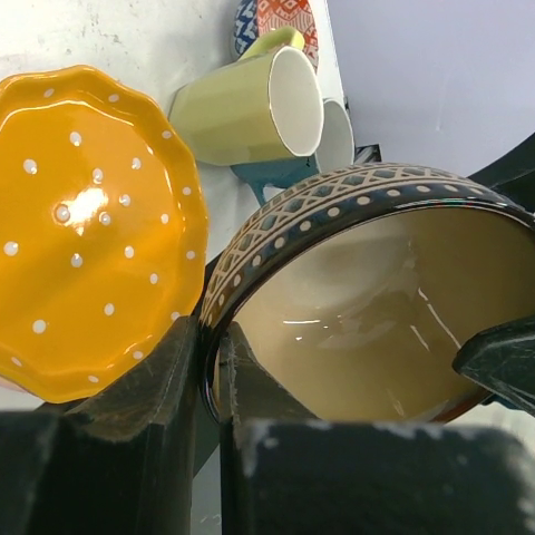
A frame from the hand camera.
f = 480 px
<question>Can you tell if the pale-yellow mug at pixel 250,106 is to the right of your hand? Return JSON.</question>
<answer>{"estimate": true}</answer>
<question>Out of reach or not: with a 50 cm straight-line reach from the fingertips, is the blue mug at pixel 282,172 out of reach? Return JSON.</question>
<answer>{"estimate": false}</answer>
